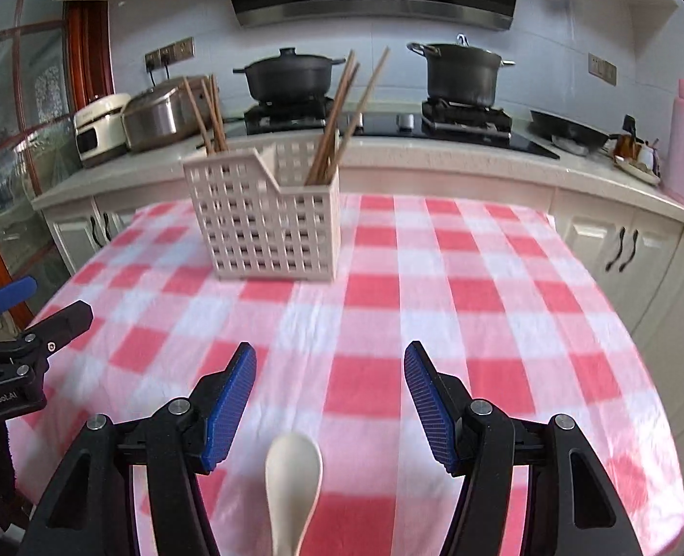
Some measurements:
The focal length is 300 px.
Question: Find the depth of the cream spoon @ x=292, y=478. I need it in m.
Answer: The camera is 0.157 m from the cream spoon @ x=292, y=478.

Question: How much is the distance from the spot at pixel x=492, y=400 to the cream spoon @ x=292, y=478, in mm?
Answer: It comes to 158 mm.

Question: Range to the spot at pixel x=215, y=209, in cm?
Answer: I'd estimate 27.5 cm.

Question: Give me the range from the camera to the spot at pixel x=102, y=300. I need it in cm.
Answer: Roughly 30.6 cm from the viewpoint.

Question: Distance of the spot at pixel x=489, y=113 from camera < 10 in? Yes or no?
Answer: no

